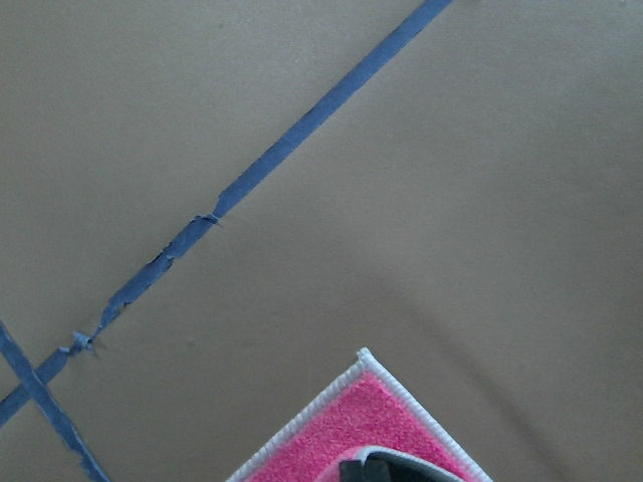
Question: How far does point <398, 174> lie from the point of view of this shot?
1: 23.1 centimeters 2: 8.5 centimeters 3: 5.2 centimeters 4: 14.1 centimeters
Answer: 1

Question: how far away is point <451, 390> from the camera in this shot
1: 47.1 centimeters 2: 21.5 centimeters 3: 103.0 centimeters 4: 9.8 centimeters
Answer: 2

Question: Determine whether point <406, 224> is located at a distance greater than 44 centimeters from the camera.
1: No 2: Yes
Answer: 1

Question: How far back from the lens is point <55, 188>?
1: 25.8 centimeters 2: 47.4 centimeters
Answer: 1

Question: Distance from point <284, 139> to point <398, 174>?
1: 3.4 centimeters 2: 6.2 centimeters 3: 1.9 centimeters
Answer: 2

